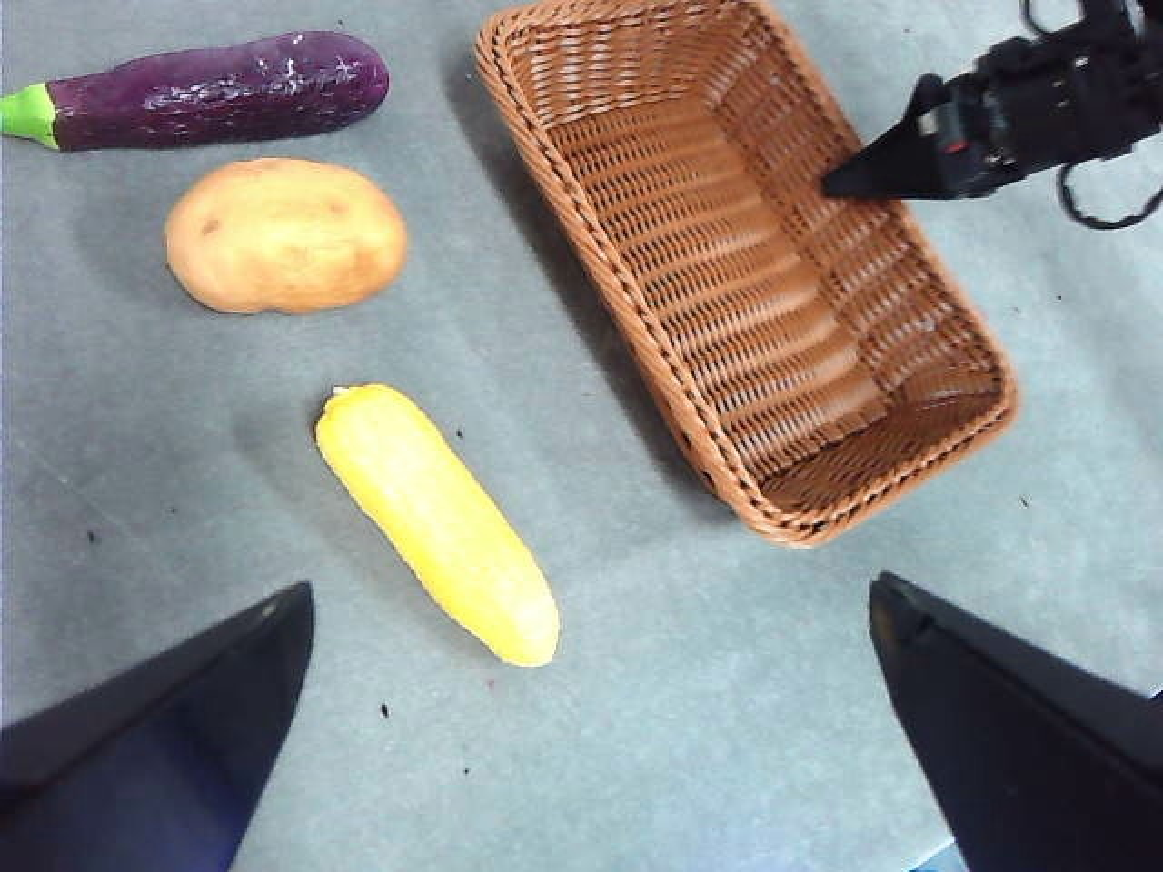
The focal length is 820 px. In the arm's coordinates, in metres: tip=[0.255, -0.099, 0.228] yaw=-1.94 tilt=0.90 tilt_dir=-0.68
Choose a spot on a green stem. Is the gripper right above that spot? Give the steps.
Green stem: at (26, 109)
Spot straight below the gripper: (392, 758)
Offset right in the image: about -0.181 m
Offset up in the image: about 0.240 m
Image right, in the arm's axes = (cos(yaw), sin(yaw)) = (cos(-1.94), sin(-1.94)) = (-0.361, -0.933)
Image up, in the arm's axes = (-sin(yaw), cos(yaw)) = (0.933, -0.361)
Move = offset right * image right + offset up * image up = -0.181 * (-0.361, -0.933) + 0.240 * (0.933, -0.361) = (0.289, 0.082) m
New position = tip + move = (0.255, -0.099) + (0.289, 0.082) = (0.544, -0.017) m
Distance to move = sqrt(0.289^2 + 0.082^2) = 0.300 m
Lined up (within 0.02 m)? 0.300 >= 0.02, so no
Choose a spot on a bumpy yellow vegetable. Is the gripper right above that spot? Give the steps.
Bumpy yellow vegetable: at (382, 444)
Spot straight below the gripper: (392, 758)
Offset right in the image: about -0.023 m
Offset up in the image: about 0.108 m
Image right, in the arm's axes = (cos(yaw), sin(yaw)) = (cos(-1.94), sin(-1.94)) = (-0.361, -0.933)
Image up, in the arm's axes = (-sin(yaw), cos(yaw)) = (0.933, -0.361)
Move = offset right * image right + offset up * image up = -0.023 * (-0.361, -0.933) + 0.108 * (0.933, -0.361) = (0.109, -0.018) m
New position = tip + move = (0.255, -0.099) + (0.109, -0.018) = (0.364, -0.117) m
Distance to move = sqrt(0.109^2 + (-0.018)^2) = 0.110 m
Lined up (within 0.02 m)? 0.110 >= 0.02, so no
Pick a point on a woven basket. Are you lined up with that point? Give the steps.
Woven basket: at (822, 367)
Spot straight below the gripper: (392, 758)
Offset right in the image: about 0.213 m
Offset up in the image: about 0.212 m
Image right, in the arm's axes = (cos(yaw), sin(yaw)) = (cos(-1.94), sin(-1.94)) = (-0.361, -0.933)
Image up, in the arm's axes = (-sin(yaw), cos(yaw)) = (0.933, -0.361)
Move = offset right * image right + offset up * image up = 0.213 * (-0.361, -0.933) + 0.212 * (0.933, -0.361) = (0.121, -0.275) m
New position = tip + move = (0.255, -0.099) + (0.121, -0.275) = (0.376, -0.374) m
Distance to move = sqrt(0.121^2 + (-0.275)^2) = 0.300 m
Lined up (within 0.02 m)? 0.300 >= 0.02, so no
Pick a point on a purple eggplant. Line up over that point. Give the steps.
Purple eggplant: at (304, 82)
Spot straight below the gripper: (392, 758)
Offset right in the image: about -0.078 m
Offset up in the image: about 0.283 m
Image right, in the arm's axes = (cos(yaw), sin(yaw)) = (cos(-1.94), sin(-1.94)) = (-0.361, -0.933)
Image up, in the arm's axes = (-sin(yaw), cos(yaw)) = (0.933, -0.361)
Move = offset right * image right + offset up * image up = -0.078 * (-0.361, -0.933) + 0.283 * (0.933, -0.361) = (0.292, -0.029) m
New position = tip + move = (0.255, -0.099) + (0.292, -0.029) = (0.547, -0.128) m
Distance to move = sqrt(0.292^2 + (-0.029)^2) = 0.293 m
Already lined up (within 0.02 m)? 0.293 >= 0.02, so no
